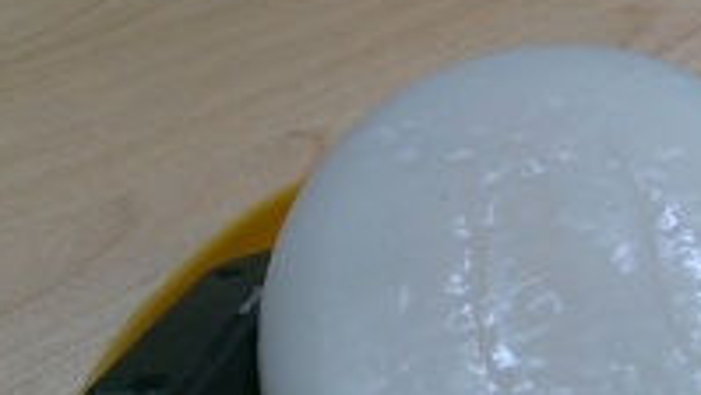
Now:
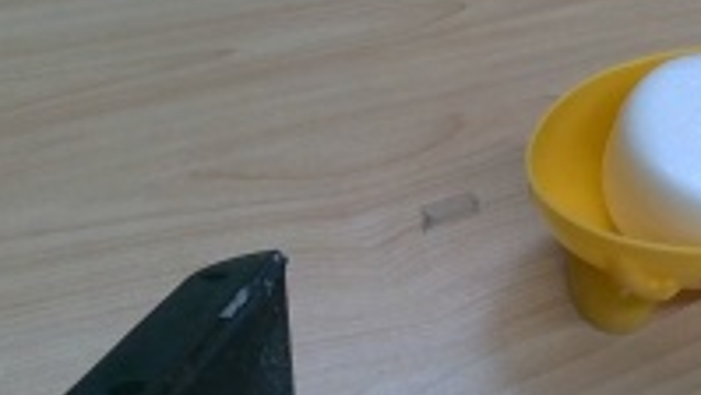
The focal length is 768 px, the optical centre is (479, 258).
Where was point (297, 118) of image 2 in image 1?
out of view
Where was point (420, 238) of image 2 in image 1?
out of view
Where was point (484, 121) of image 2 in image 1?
[175, 204]
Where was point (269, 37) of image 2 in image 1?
out of view
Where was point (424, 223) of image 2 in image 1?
out of view
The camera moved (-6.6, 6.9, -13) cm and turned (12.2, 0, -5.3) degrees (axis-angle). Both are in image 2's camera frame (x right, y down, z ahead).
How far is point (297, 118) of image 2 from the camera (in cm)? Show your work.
Match in image 1: out of view, so can't triangulate
Depth ≈ 28.2 cm
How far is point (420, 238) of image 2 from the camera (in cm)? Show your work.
Match in image 1: out of view, so can't triangulate
Depth ≈ 25.9 cm
